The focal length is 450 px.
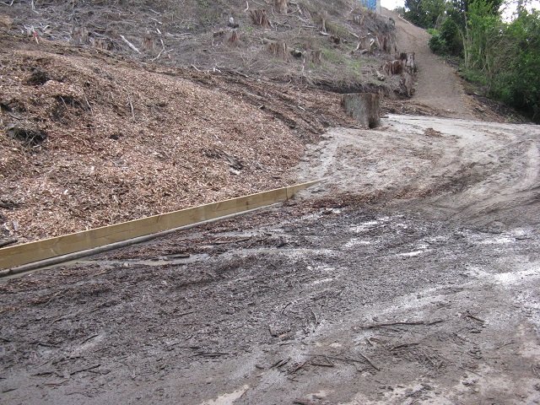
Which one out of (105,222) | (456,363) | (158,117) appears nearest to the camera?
(456,363)

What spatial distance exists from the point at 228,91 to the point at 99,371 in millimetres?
11482

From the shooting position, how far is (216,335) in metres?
3.95

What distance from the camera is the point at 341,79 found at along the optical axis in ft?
65.0

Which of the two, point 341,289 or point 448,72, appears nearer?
point 341,289

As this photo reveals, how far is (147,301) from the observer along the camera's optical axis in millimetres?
4547

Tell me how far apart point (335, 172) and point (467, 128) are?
6.63 meters

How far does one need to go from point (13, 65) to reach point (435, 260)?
30.9 feet

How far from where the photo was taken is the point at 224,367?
138 inches

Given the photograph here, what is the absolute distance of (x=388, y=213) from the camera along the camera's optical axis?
25.4ft

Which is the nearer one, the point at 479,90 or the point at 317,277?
the point at 317,277

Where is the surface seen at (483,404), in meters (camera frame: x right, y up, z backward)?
(1.46, -1.38, -3.05)

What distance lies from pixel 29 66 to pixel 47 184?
14.2ft

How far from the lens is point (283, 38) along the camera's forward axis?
22.3m

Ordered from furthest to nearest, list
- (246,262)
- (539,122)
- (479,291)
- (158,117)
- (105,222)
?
(539,122) → (158,117) → (105,222) → (246,262) → (479,291)

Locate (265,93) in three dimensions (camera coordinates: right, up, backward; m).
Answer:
(-0.15, 3.63, -14.80)

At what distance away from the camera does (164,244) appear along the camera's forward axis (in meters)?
6.27

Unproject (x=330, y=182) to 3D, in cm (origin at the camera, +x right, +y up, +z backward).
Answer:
(128, 42, -948)

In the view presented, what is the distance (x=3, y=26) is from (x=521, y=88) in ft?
76.2

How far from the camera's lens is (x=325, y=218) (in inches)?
296

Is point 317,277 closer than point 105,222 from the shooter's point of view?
Yes

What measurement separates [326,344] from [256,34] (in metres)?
20.0

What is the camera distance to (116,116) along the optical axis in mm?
9625
